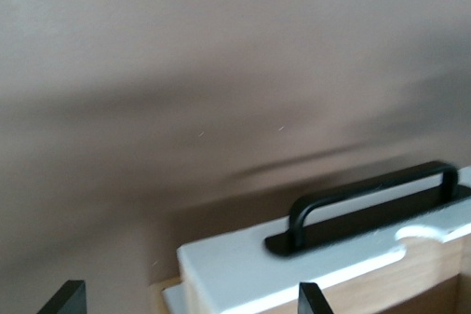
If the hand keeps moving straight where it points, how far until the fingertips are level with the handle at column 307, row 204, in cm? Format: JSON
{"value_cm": 10.8}

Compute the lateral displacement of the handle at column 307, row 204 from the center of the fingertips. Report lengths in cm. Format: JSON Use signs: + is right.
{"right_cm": 7.9}

